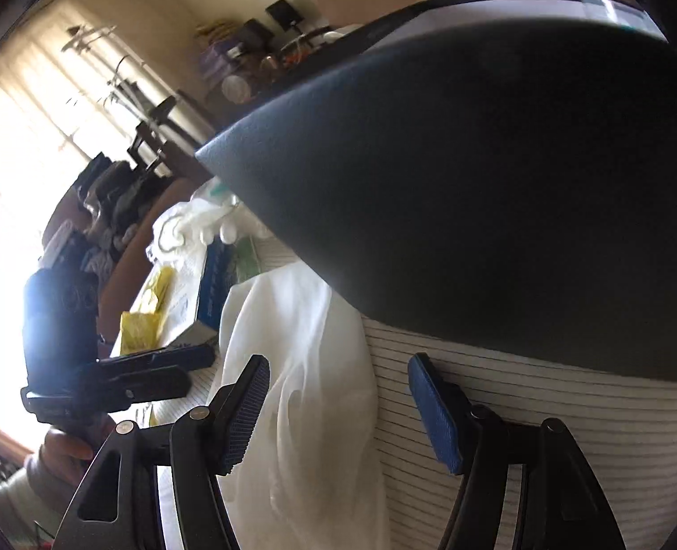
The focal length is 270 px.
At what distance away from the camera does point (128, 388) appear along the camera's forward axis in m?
0.158

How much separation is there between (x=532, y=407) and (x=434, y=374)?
5.6cm

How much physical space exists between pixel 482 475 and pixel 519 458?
0.064 ft

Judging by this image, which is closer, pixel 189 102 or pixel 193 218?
pixel 193 218

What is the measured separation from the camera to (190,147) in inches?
54.41

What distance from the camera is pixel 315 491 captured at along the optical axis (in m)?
0.111

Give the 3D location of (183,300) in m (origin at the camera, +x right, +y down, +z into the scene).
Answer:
(-0.150, 0.024, 0.236)

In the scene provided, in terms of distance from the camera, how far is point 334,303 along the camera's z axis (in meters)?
0.170

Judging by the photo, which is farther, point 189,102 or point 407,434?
point 189,102

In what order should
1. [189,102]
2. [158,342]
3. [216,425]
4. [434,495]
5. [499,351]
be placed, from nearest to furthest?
1. [216,425]
2. [434,495]
3. [499,351]
4. [158,342]
5. [189,102]

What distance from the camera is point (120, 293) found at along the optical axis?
0.768 meters

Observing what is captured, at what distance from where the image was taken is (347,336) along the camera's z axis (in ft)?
0.515

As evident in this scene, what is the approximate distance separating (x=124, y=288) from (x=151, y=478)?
1.027 metres

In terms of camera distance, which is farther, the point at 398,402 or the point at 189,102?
the point at 189,102

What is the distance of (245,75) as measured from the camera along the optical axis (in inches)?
53.53

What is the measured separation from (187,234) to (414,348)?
24.6 centimetres

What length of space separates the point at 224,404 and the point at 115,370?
17.4 centimetres

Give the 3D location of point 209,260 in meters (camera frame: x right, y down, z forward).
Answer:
(-0.127, -0.015, 0.249)

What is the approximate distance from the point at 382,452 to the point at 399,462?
0.011 m

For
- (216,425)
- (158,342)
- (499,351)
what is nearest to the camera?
(216,425)

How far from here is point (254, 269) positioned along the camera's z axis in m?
0.249

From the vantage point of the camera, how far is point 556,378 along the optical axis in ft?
0.296

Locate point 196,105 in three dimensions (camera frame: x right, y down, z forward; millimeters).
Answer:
(-764, -927, 1135)
